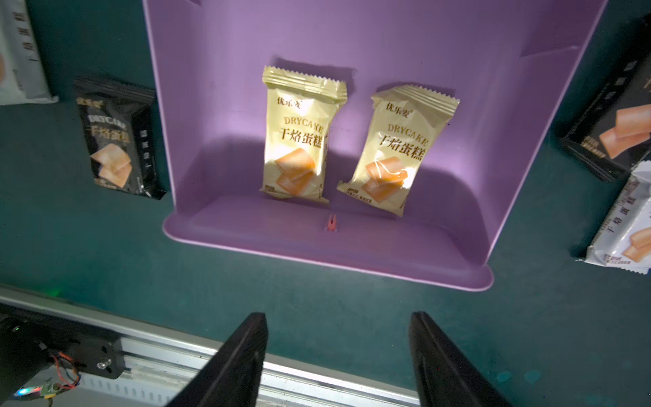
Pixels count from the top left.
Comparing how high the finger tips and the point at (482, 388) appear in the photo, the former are higher.
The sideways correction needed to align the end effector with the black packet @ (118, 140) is 16.2 cm to the left.
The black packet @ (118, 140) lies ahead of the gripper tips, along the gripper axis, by 11.0 cm.
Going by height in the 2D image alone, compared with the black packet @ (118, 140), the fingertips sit lower.
